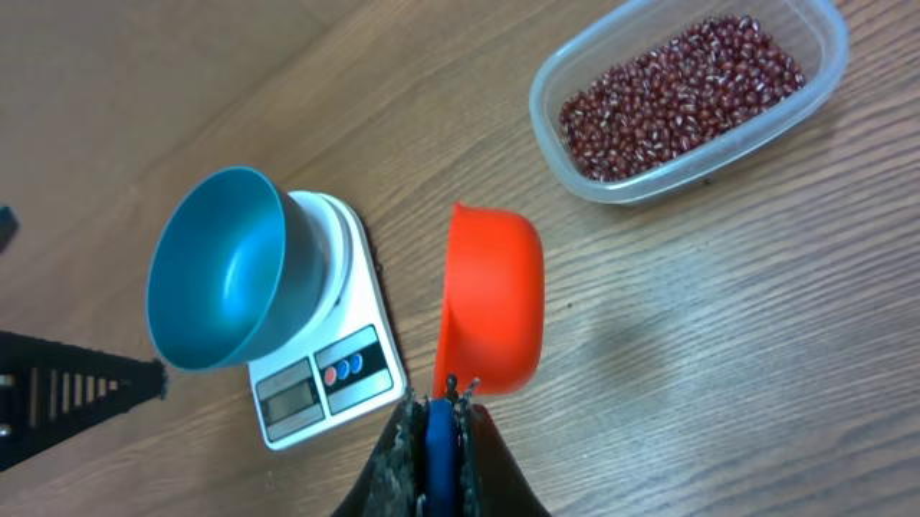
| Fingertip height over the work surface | 239 mm. |
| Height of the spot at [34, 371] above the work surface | 224 mm. |
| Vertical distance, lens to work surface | 328 mm. |
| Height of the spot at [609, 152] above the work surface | 45 mm. |
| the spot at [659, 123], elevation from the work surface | 46 mm. |
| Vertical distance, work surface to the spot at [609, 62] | 47 mm. |
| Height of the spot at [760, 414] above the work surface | 0 mm. |
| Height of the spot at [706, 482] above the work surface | 0 mm. |
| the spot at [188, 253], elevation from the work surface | 83 mm. |
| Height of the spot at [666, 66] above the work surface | 41 mm. |
